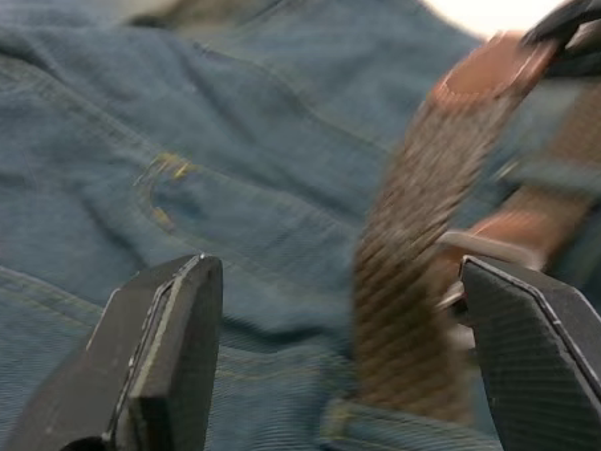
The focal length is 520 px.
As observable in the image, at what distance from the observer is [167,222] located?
22.0 centimetres

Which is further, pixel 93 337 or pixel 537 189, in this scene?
pixel 537 189

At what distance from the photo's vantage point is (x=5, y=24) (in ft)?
0.97

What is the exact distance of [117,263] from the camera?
8.24 inches

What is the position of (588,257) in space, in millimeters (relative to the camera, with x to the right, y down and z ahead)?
(112, 13, 198)

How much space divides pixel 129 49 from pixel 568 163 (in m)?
0.23

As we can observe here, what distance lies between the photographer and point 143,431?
0.194 feet

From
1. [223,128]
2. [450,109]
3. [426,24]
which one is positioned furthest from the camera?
[426,24]

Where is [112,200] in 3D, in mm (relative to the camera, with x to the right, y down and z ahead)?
(-82, -10, 231)

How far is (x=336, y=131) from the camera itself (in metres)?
0.28

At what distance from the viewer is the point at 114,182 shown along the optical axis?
0.782 feet

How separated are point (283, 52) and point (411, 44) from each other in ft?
0.29

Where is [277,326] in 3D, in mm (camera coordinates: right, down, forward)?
(-8, 37, 190)

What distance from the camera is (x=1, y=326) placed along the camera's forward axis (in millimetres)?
193

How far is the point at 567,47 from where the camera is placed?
148 mm

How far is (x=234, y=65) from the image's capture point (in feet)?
1.01

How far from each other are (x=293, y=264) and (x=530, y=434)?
0.14m

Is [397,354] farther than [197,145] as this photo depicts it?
No

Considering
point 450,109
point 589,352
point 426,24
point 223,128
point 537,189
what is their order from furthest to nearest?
point 426,24 > point 223,128 > point 537,189 > point 450,109 > point 589,352

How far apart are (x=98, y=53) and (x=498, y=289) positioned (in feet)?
0.88

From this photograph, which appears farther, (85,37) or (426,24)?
(426,24)

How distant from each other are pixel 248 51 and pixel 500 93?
215 millimetres

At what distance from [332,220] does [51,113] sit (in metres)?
0.15
